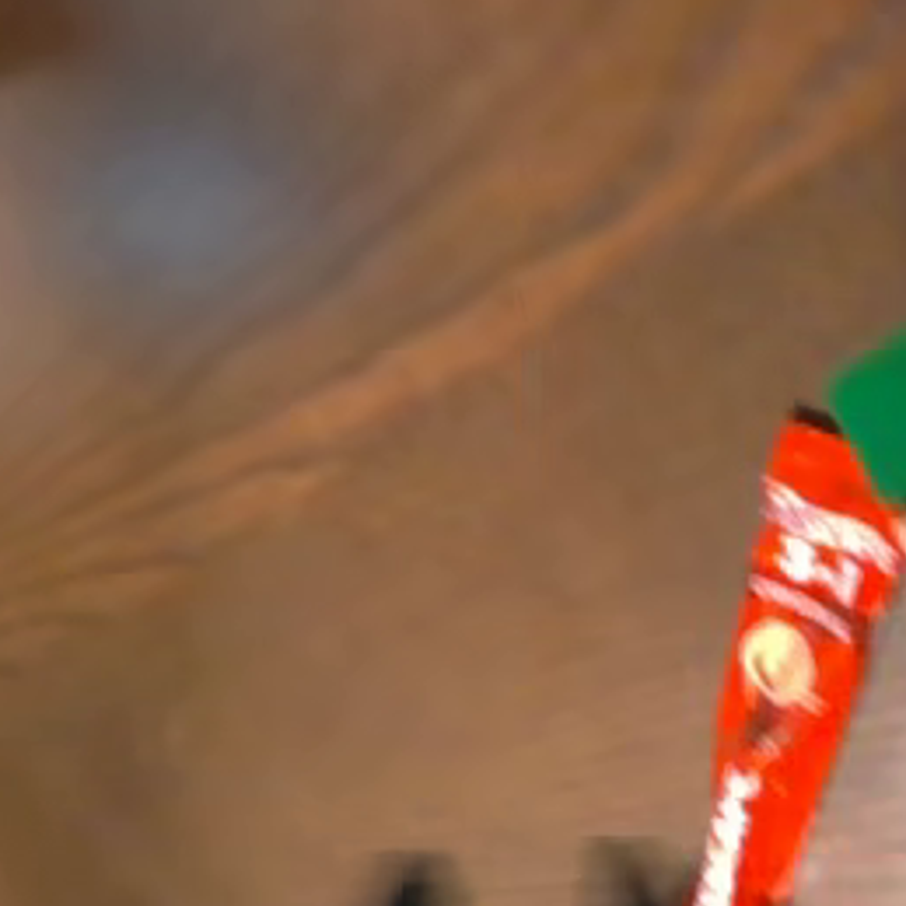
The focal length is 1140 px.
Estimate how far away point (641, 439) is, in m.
0.27
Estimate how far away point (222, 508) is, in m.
0.38
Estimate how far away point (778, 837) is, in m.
0.26
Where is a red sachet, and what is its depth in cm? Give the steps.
Pixel: (830, 550)
Endpoints: (718, 713), (838, 737)
Size in the image = √((838 - 718)² + (737 - 713)²) = 122 px
Actual size ≈ 2.7 cm
Distance from the camera = focal length · actual size / size in the image = 1140 · 2.7 / 122 = 25.2 cm
